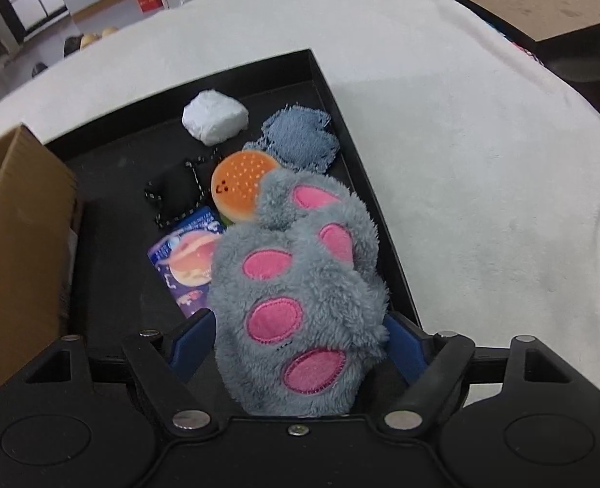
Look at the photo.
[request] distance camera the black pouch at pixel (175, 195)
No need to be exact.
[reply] The estimated depth of the black pouch at pixel (175, 195) from the camera is 242 mm.
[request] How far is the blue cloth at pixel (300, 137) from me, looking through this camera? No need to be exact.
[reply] From the viewpoint of this photo, the blue cloth at pixel (300, 137) is 244 mm away.
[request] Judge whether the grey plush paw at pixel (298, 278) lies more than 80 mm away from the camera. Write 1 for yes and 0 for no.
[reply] 1
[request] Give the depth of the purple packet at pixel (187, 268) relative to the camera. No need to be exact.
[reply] The z-distance from the camera to the purple packet at pixel (187, 268) is 198 mm.
